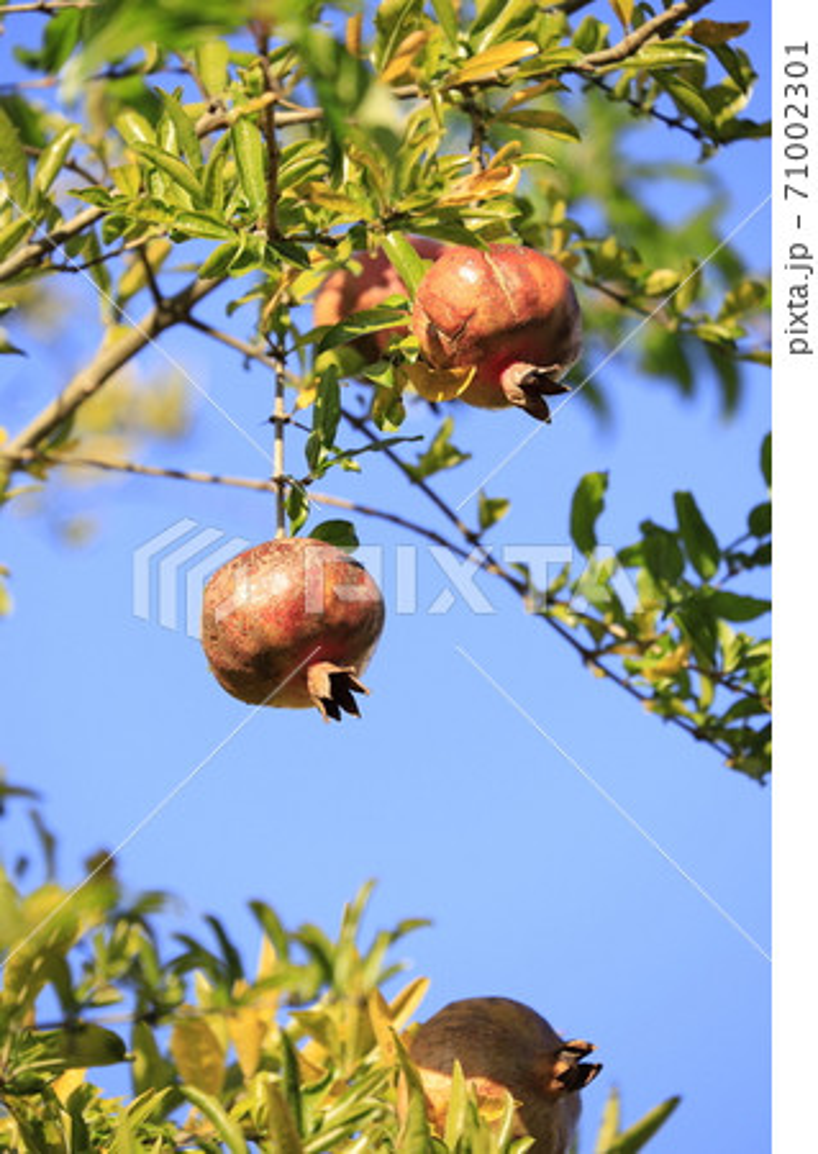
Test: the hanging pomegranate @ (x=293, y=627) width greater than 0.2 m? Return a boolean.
false
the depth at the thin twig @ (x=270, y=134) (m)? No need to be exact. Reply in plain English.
From where the picture was taken, the thin twig @ (x=270, y=134) is about 0.95 m away.
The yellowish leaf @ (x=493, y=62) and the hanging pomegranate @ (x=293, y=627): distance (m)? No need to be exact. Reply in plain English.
distance from the yellowish leaf @ (x=493, y=62) to the hanging pomegranate @ (x=293, y=627) is roughly 0.30 m
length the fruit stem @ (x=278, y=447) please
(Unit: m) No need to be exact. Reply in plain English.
The object referred to as the fruit stem @ (x=278, y=447) is roughly 0.09 m long.
